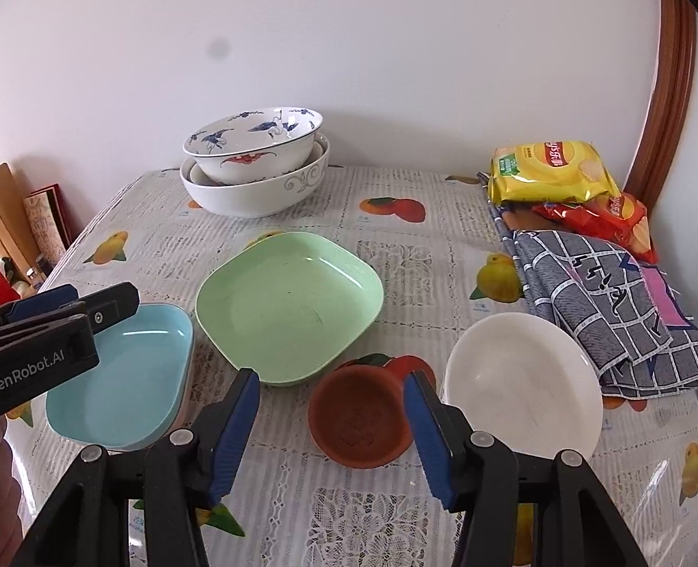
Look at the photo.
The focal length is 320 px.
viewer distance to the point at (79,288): 29.9 centimetres
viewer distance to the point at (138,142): 47.3 centimetres
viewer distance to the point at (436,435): 7.9 centimetres
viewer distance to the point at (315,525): 16.4 centimetres
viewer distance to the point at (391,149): 47.6 centimetres
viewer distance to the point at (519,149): 37.8 centimetres
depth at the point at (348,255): 29.5 centimetres
